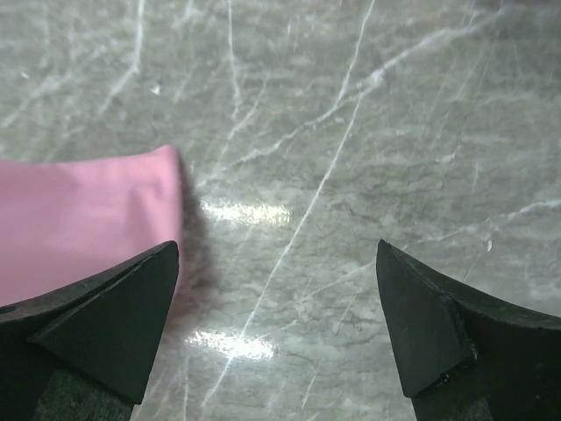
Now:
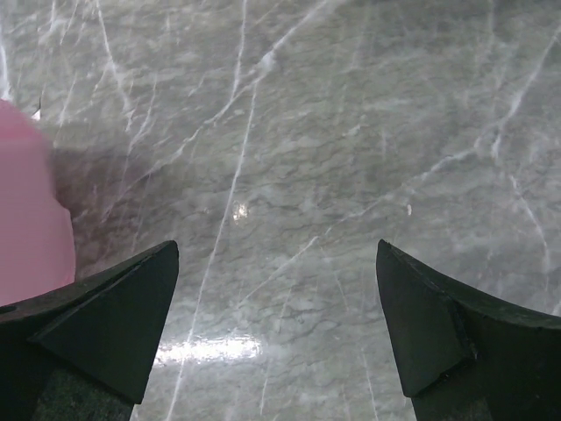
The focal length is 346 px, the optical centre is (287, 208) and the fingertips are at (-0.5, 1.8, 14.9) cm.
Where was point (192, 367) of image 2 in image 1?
[247, 346]
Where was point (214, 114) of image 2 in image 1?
[315, 117]
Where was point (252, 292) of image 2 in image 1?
[317, 290]
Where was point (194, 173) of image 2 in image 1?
[286, 168]
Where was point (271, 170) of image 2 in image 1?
[359, 180]
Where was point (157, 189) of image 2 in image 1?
[248, 176]
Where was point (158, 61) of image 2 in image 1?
[273, 61]
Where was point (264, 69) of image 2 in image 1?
[371, 85]
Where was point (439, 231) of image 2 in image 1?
[517, 274]
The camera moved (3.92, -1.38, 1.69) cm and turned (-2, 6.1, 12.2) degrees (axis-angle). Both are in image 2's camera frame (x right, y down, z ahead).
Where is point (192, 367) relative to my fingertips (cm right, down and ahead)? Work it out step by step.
In image 1: (247, 346)
Lens distortion: small
Without the rotation = (247, 346) rotated by (2, -6.1, -12.2) degrees = (239, 343)
Shift in x = 239 - 192 = 47 px
Pixels from centre = 239 - 287 = -48 px
Depth = (focal length × move right - pixels from centre × move ahead) / shift = (346 × 3.92 - (-48) × 1.69) / 47 = (1356.32 - (-81.12)) / 47 = 1437.44 / 47 = 30.6 cm
Right of the camera = (x - centre x) × depth / focal length = (192 - 287) × 30.6 / 346 = -8.4 cm
Down from the camera = (y - centre y) × depth / focal length = (367 - 208) × 30.6 / 346 = 14.1 cm
From the fingertips = (right, down, depth) - fingertips = (-8.4, 14.1, 30.6) - (-0.5, 1.8, 14.9) = (-7.9, 12.3, 15.7) cm
Between the fingers? no
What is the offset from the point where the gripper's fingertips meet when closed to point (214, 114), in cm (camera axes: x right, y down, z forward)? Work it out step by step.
In image 1: (315, 117)
Lens distortion: small
Without the rotation = (315, 117) rotated by (2, -6.1, -12.2) degrees = (257, 104)
Shift in x = 257 - 214 = 43 px
Pixels from centre = 257 - 287 = -30 px
Depth = (focal length × move right - pixels from centre × move ahead) / shift = (346 × 3.92 - (-30) × 1.69) / 43 = (1356.32 - (-50.7)) / 43 = 1407.02 / 43 = 32.7 cm
Right of the camera = (x - centre x) × depth / focal length = (214 - 287) × 32.7 / 346 = -6.9 cm
Down from the camera = (y - centre y) × depth / focal length = (114 - 208) × 32.7 / 346 = -8.9 cm
From the fingertips = (right, down, depth) - fingertips = (-6.9, -8.9, 32.7) - (-0.5, 1.8, 14.9) = (-6.4, -10.7, 17.8) cm
Between the fingers? no
